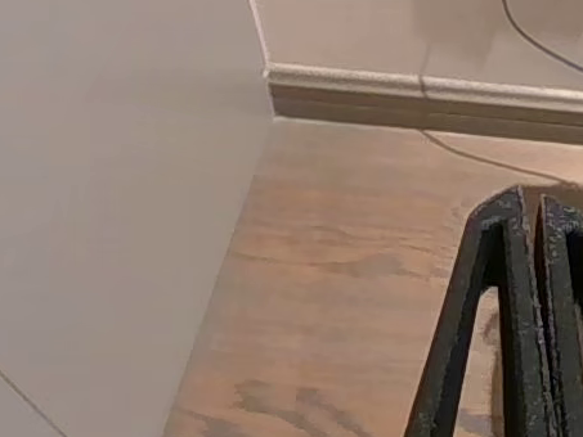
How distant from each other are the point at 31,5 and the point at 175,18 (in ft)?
0.81

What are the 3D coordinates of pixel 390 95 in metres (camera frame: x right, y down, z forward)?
(0.137, -0.168, 1.144)

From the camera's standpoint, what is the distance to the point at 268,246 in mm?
1098

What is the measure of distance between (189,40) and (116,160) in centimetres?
19.7

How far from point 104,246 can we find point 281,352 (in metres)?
0.29

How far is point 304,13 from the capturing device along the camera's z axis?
3.577ft

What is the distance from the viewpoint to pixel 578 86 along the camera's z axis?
3.422ft

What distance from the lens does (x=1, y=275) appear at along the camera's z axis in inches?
25.04

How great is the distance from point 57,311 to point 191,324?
304 millimetres

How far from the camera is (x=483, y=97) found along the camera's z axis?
1.09 m

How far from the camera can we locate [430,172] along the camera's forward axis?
3.694ft

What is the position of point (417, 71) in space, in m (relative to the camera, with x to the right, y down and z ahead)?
(0.169, -0.196, 1.111)

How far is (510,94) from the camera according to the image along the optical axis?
1.08 meters

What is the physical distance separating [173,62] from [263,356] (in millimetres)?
346

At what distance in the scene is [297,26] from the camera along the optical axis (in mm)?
1109

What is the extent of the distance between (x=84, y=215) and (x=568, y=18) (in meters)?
0.59

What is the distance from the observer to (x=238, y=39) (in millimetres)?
1062

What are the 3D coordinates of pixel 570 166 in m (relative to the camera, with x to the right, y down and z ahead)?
(0.376, -0.072, 1.092)
